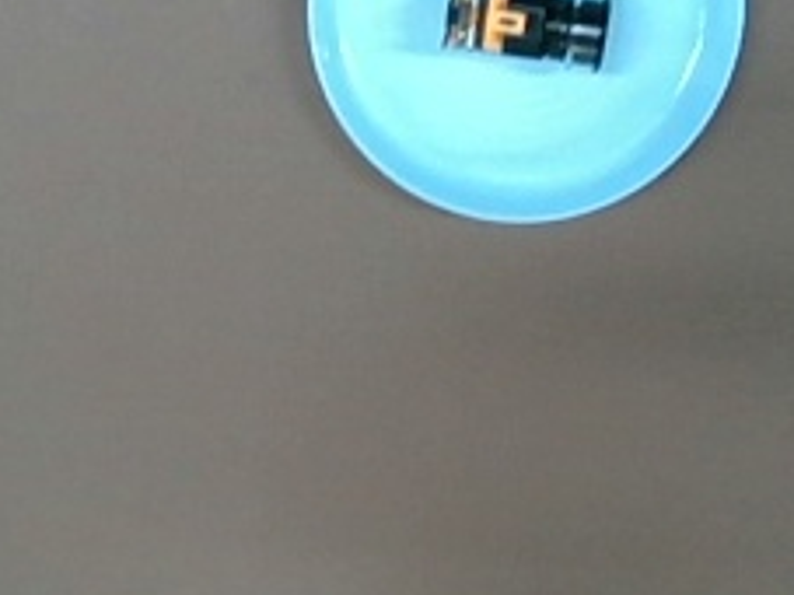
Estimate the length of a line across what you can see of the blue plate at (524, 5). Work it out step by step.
Actual size ≈ 18.7 cm
Opposite edges: (309, 5), (743, 5)
Apparent size = 743 - 309 = 434 px
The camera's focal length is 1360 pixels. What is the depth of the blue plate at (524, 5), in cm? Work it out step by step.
Distance = focal length × actual size / apparent size = 1360 × 18.7 / 434 = 58.6 cm
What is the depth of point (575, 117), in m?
0.601
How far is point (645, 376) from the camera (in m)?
0.628
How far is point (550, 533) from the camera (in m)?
0.644
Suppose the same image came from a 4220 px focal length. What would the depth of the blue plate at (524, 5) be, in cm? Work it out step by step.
Distance = focal length × actual size / apparent size = 4220 × 18.7 / 434 = 181.8 cm
